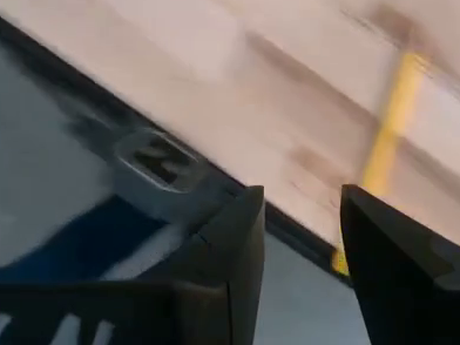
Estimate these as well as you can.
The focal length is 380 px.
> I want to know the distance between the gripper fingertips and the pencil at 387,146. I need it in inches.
roughly 6.0 inches
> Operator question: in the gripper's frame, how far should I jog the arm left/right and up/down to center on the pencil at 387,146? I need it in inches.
right 2.6 inches / down 1.5 inches
